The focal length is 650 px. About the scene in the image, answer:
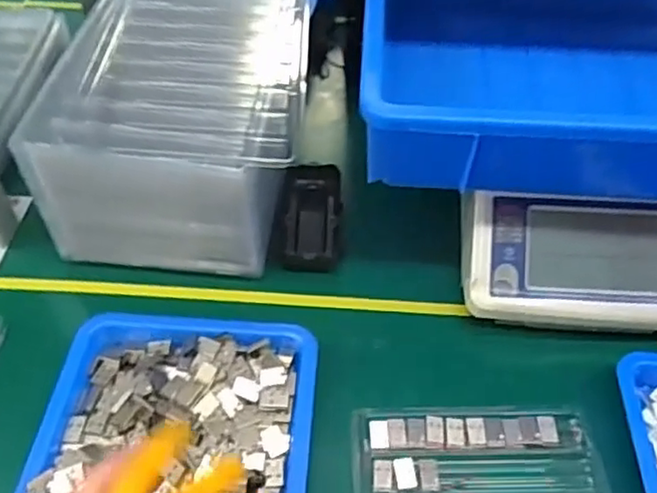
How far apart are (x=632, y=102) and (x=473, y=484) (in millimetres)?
329

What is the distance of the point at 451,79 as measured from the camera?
1.801ft

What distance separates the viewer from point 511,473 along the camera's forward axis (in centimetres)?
42.7

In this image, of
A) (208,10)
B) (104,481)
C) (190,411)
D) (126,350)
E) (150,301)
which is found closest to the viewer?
(104,481)

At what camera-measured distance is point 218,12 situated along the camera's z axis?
610 millimetres

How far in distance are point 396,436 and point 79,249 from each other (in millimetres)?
291

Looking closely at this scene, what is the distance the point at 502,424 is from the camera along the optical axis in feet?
1.46

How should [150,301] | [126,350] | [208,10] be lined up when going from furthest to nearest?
[208,10] → [150,301] → [126,350]

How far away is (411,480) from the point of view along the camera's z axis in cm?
41.7

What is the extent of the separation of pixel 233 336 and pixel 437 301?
0.17 meters

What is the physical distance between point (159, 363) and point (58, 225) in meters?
0.14

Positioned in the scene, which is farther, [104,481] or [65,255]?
[65,255]

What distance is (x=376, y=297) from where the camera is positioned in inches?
20.87

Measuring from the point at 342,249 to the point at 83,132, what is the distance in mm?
224

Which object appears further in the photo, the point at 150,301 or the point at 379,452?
the point at 150,301

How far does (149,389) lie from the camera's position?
439 mm

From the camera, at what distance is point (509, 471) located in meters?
0.43

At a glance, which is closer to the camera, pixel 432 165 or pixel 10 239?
pixel 432 165

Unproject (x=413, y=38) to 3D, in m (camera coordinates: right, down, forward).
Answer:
(0.075, -0.183, 0.568)

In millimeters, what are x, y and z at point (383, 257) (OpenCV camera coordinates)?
(46, 9, 549)

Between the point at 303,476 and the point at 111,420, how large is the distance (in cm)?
13.3

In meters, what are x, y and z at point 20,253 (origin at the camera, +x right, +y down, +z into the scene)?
(-0.259, 0.006, 0.544)

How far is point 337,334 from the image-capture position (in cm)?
50.4
